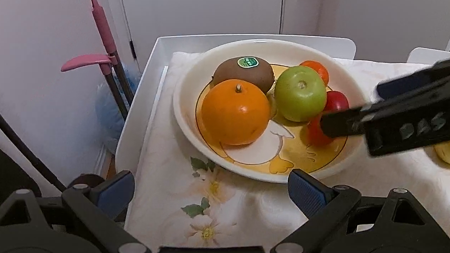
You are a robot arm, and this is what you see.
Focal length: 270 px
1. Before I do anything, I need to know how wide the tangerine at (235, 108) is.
5.9 centimeters.
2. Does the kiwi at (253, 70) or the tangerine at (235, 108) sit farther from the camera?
The kiwi.
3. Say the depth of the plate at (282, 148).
23.5 centimeters.
